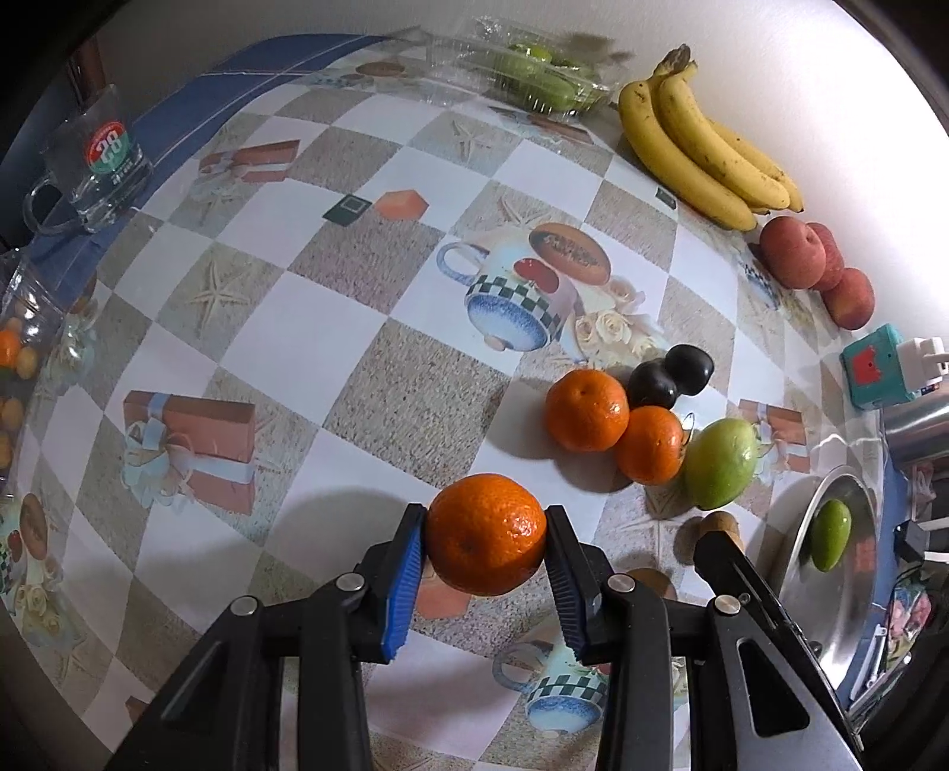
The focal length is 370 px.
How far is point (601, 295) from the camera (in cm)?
19.1
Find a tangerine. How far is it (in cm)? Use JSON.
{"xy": [486, 528], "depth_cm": 9.7}
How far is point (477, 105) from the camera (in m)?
0.22
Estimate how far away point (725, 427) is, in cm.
15.4
